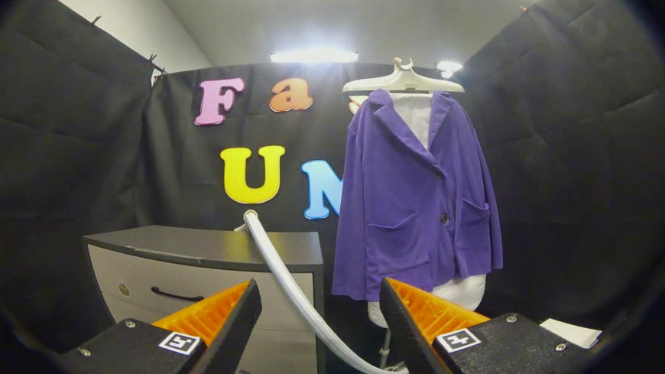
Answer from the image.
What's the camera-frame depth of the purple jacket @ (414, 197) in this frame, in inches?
It's 22.7 in away.
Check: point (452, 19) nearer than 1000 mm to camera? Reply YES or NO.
NO
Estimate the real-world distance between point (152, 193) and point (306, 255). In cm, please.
They're about 98.5 cm apart.
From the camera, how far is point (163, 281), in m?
That's 0.321 m.
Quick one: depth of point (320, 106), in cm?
I'd estimate 121.3 cm.
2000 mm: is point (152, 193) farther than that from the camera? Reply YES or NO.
NO
